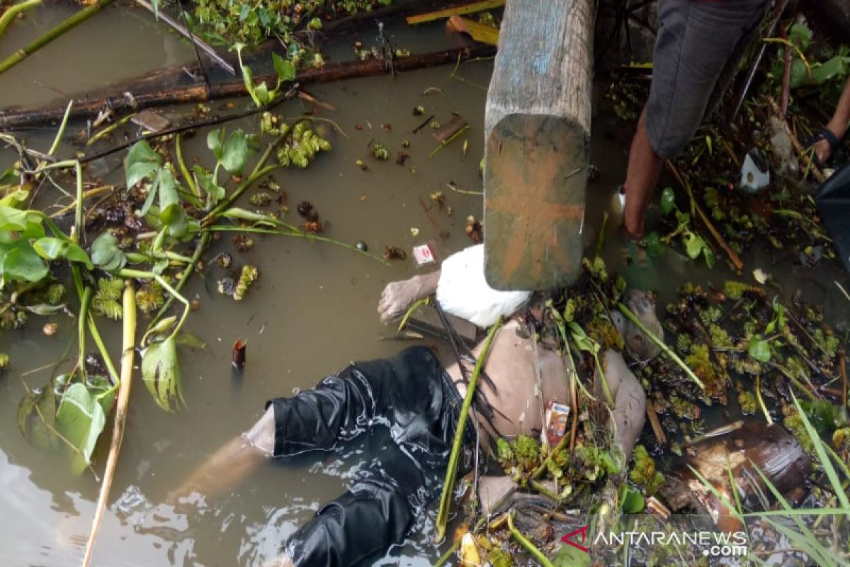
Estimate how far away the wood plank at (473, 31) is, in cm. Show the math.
Edge pixels: (446, 22), (498, 37)
True size ~ 37.0 cm
Size in the image = sqrt((498 - 446)**2 + (37 - 22)**2) = 54 px
Focal length ~ 650 px
Distance from the camera = focal length * true size / size in the image = 650 * 37.0 / 54 = 445.4 cm
